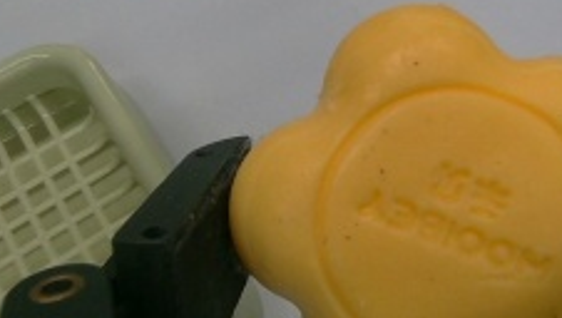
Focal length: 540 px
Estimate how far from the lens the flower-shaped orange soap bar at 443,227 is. 67 millimetres
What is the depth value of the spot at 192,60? 222 millimetres
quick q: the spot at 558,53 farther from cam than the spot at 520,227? yep
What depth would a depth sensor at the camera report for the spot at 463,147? 65 millimetres
